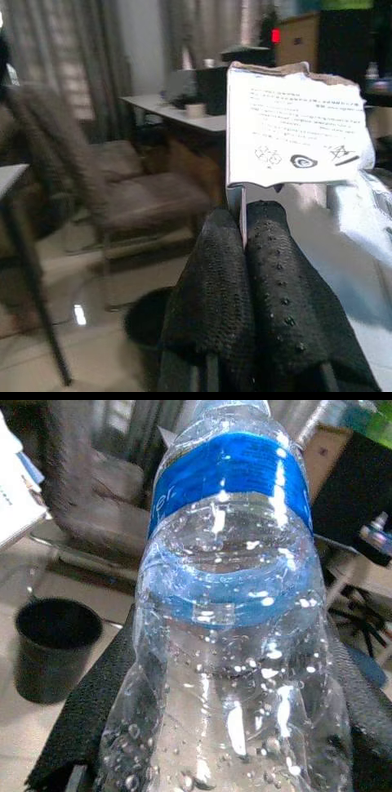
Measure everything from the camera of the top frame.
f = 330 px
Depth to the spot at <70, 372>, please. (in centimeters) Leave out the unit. 107.9
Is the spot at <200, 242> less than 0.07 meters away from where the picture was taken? no
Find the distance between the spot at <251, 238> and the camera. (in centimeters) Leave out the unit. 8.3
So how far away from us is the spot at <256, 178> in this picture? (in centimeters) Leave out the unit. 9.9
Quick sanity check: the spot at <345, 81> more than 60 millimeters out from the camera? yes
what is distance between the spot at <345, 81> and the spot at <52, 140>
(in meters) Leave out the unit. 1.091
